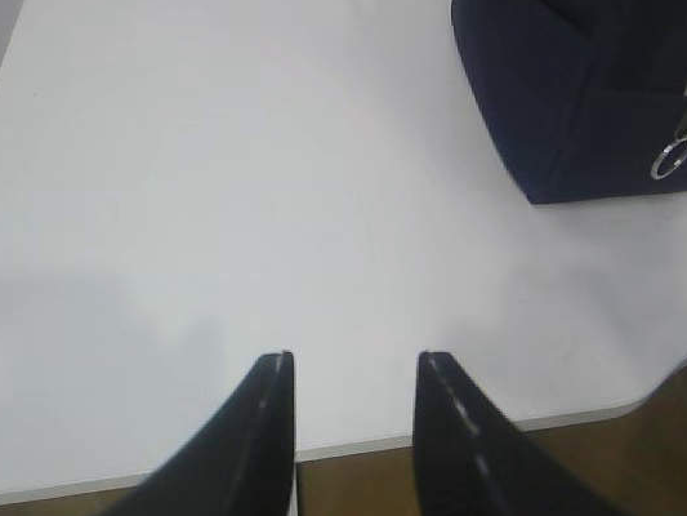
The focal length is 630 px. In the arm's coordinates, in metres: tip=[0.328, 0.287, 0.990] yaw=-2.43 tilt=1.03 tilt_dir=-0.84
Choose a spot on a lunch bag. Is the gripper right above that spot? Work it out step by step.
Lunch bag: at (601, 59)
Spot straight below the gripper: below the image
Offset right in the image ~ 0.124 m
Offset up in the image ~ 0.219 m
Image right, in the arm's axes = (cos(yaw), sin(yaw)) = (cos(-2.43), sin(-2.43)) = (-0.757, -0.653)
Image up, in the arm's axes = (-sin(yaw), cos(yaw)) = (0.653, -0.757)
Move = offset right * image right + offset up * image up = 0.124 * (-0.757, -0.653) + 0.219 * (0.653, -0.757) = (0.049, -0.247) m
Goal = tip + move = (0.328, 0.287) + (0.049, -0.247) = (0.377, 0.040) m
Distance to move = sqrt(0.049**2 + (-0.247)**2) = 0.252 m
Lined up (within 0.02 m)? 0.252 >= 0.02, so no
